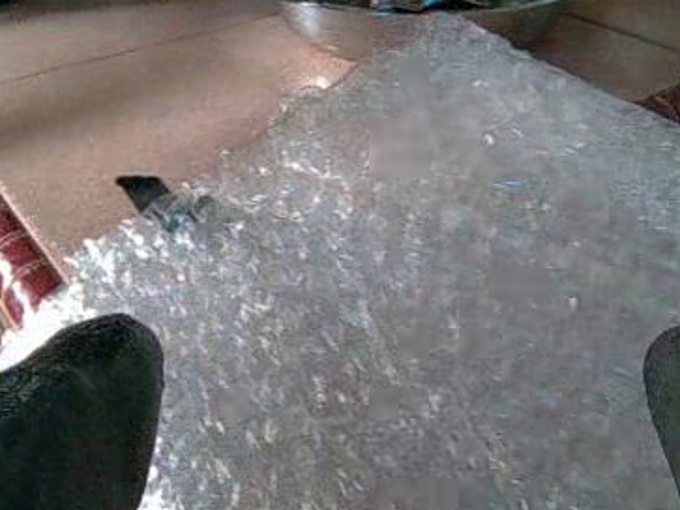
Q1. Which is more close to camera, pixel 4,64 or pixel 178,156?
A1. Pixel 178,156

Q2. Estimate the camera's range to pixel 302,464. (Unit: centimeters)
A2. ~14.3 cm

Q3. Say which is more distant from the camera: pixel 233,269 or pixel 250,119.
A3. Pixel 250,119

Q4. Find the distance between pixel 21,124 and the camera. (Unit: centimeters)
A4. ~31.5 cm

